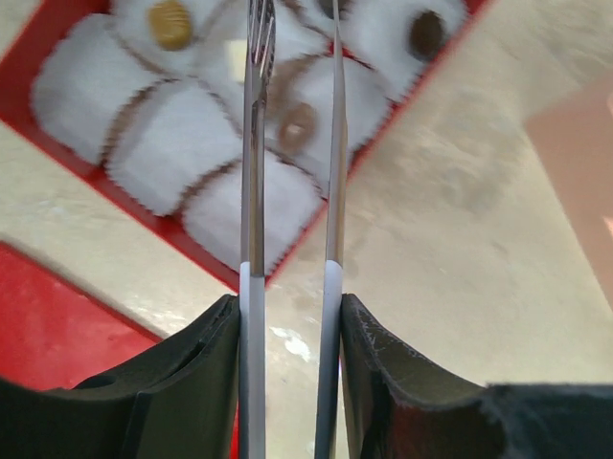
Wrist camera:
### Could you work out the distance between the surface at (447, 37) and the surface at (305, 271)?
A. 12.2 centimeters
B. 7.7 centimeters
C. 4.8 centimeters
D. 19.3 centimeters
D

### Is the gap between the camera and the surface at (447, 37) smaller than 13 centimeters?
A. Yes
B. No
B

### How far is the surface at (305, 271) from where the picture was taken?
A. 31.6 centimeters
B. 15.5 centimeters
C. 64.3 centimeters
D. 7.6 centimeters
A

### Could you estimate how far the surface at (212, 428) is from the camera?
A. 9.3 centimeters
B. 4.5 centimeters
C. 6.5 centimeters
D. 13.4 centimeters
A

### Depth estimate for the surface at (125, 316), please.
A. 46.5 centimeters
B. 31.4 centimeters
B

